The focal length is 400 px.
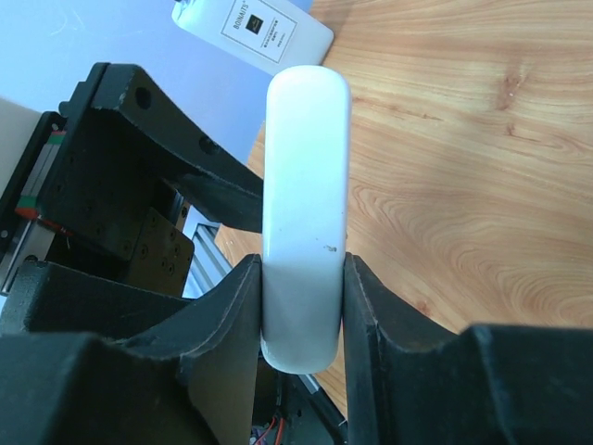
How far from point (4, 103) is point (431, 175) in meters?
0.275

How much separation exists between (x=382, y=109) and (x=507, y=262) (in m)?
0.185

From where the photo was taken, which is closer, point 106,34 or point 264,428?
point 264,428

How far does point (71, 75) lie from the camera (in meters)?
0.470

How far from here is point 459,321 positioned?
0.271 metres

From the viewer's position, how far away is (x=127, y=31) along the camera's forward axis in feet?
1.566

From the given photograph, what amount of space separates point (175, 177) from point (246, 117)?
0.445m

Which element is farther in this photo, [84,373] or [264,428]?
[264,428]

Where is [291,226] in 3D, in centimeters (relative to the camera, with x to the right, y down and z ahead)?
(-0.2, 0.1, 13.0)

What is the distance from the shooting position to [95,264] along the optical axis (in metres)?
0.150

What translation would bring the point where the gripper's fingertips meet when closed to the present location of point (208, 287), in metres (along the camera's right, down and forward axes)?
(-0.120, 0.075, 0.415)

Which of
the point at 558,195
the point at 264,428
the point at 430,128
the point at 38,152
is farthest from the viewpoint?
the point at 264,428

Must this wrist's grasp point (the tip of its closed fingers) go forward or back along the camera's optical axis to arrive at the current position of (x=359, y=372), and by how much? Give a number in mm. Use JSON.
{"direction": "back", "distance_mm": 55}

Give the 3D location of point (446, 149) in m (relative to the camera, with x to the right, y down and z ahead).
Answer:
(0.117, -0.057, 0.308)

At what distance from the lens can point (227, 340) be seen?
3.38 inches

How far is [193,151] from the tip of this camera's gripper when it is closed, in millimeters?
58

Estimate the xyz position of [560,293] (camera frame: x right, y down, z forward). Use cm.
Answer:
(15.2, 4.1, 22.7)

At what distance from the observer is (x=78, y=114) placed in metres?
0.133

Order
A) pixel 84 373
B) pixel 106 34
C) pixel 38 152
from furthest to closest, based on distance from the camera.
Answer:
pixel 106 34 → pixel 38 152 → pixel 84 373

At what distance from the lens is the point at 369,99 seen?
1.276ft

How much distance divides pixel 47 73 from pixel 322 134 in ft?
1.530

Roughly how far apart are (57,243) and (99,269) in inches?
0.79

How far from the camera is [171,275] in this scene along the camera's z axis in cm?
19.1

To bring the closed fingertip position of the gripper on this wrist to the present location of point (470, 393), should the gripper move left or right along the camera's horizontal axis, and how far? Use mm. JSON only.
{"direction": "right", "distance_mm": 22}

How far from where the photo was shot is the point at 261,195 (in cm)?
17.3

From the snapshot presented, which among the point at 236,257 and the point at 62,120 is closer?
the point at 62,120

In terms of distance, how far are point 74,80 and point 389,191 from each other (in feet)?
1.300
